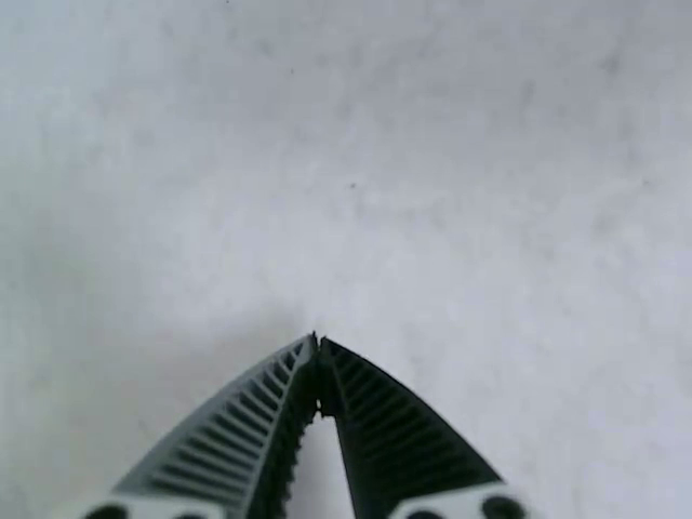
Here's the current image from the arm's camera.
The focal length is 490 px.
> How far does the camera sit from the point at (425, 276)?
About 14cm from the camera.
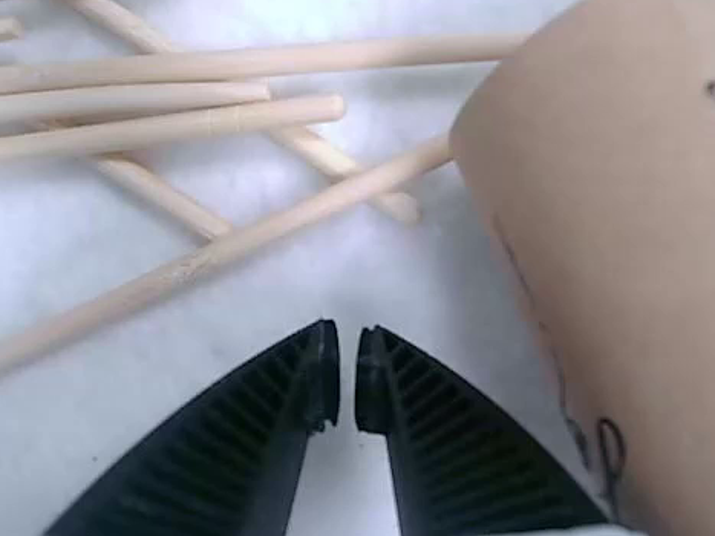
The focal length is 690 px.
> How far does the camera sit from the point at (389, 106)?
About 15cm from the camera.
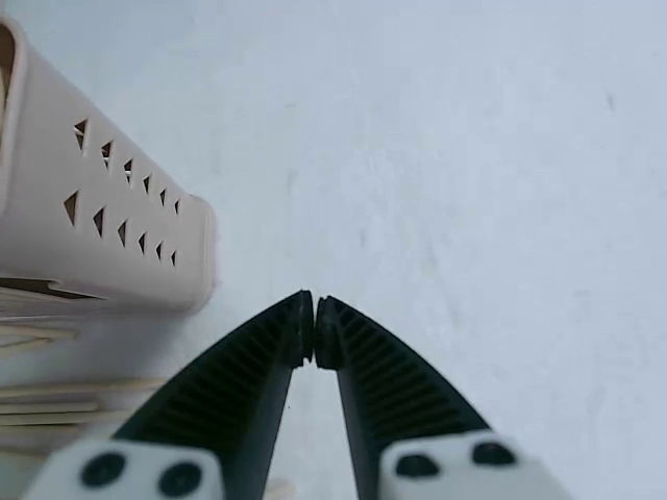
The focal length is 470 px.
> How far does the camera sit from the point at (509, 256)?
About 26cm from the camera.
